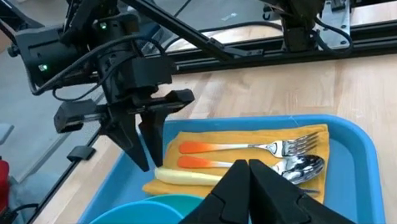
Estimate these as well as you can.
### Camera distance of the fork near (245, 148)? A rough figure will do.
366 millimeters

### Which of these two is further from the camera: the spot at (327, 175), the spot at (245, 149)?
the spot at (245, 149)

### how far is the spot at (164, 142) from the fork near (245, 148) in real life
A rough figure will do.
142 millimeters

### Which has the larger depth value, the spot at (329, 61) or the spot at (276, 117)?
the spot at (329, 61)

### Any idea how far the spot at (48, 48) is from the spot at (329, 61)? A rough figure will do.
417 millimeters

### The spot at (48, 48) or the spot at (365, 71): which one is nearer the camera?
the spot at (48, 48)

### what is distance between the spot at (276, 117) and the spot at (327, 175)
A rough figure will do.
108 millimeters

### Give the depth of the spot at (164, 142) relative to the camera. A rough figure will do.
445 millimeters

